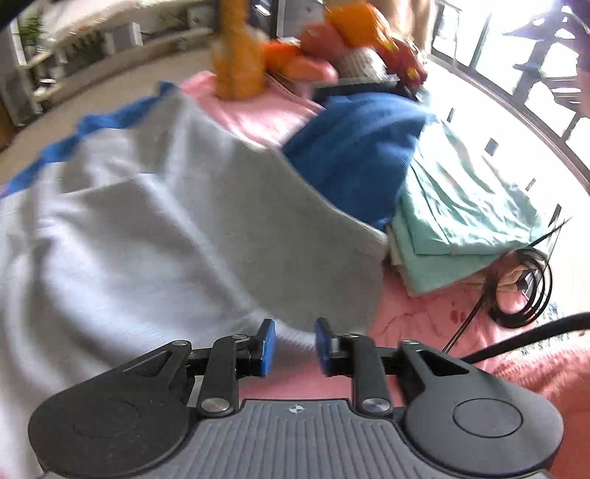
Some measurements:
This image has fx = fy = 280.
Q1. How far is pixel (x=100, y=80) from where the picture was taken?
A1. About 133 centimeters.

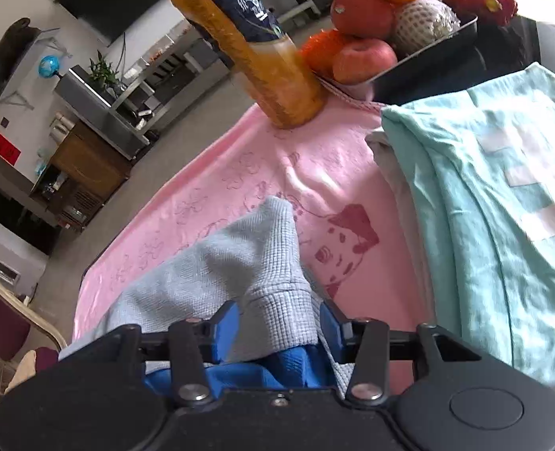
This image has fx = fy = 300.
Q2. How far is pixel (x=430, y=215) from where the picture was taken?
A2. About 16 centimeters.

